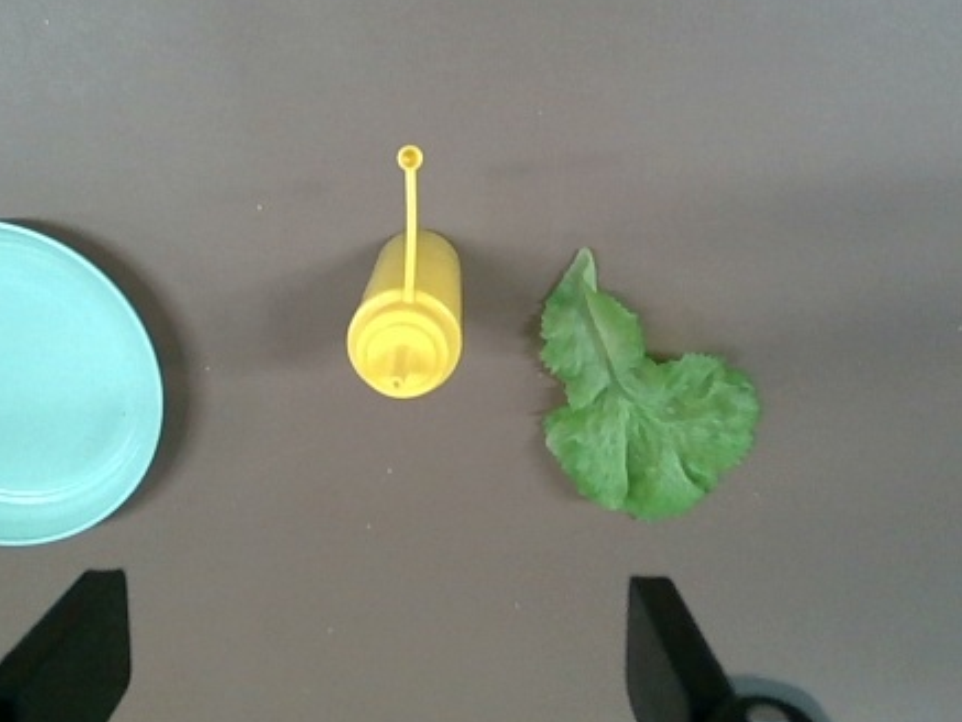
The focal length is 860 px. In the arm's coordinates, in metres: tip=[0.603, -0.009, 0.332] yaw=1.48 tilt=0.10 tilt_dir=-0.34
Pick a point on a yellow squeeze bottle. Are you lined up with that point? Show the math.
Yellow squeeze bottle: pixel (403, 335)
Going straight down, the gripper lands at: (420, 341)
Gap right in the picture ≈ -0.006 m
Gap up in the picture ≈ 0.001 m
Picture right, in the arm's axes = (cos(yaw), sin(yaw)) = (cos(1.48), sin(1.48)) = (0.091, 0.996)
Picture up, in the arm's axes = (-sin(yaw), cos(yaw)) = (-0.996, 0.091)
Move = gap right · picture right + gap up · picture up = -0.006 · (0.091, 0.996) + 0.001 · (-0.996, 0.091) = (-0.002, -0.006) m
Goal = tip + move = (0.603, -0.009) + (-0.002, -0.006) = (0.601, -0.015) m
Distance to move = √((-0.002)² + (-0.006)²) = 0.006 m
Lined up (within 0.02 m)? 0.006 < 0.02, so yes
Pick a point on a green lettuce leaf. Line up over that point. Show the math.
Green lettuce leaf: pixel (648, 434)
Going straight down, the gripper lands at: (420, 341)
Gap right in the picture ≈ 0.126 m
Gap up in the picture ≈ -0.099 m
Picture right, in the arm's axes = (cos(yaw), sin(yaw)) = (cos(1.48), sin(1.48)) = (0.091, 0.996)
Picture up, in the arm's axes = (-sin(yaw), cos(yaw)) = (-0.996, 0.091)
Move = gap right · picture right + gap up · picture up = 0.126 · (0.091, 0.996) + (-0.099) · (-0.996, 0.091) = (0.110, 0.116) m
Goal = tip + move = (0.603, -0.009) + (0.110, 0.116) = (0.713, 0.107) m
Distance to move = √(0.110² + 0.116²) = 0.160 m
Lined up before moving (within 0.02 m)? 0.160 ≥ 0.02, so no
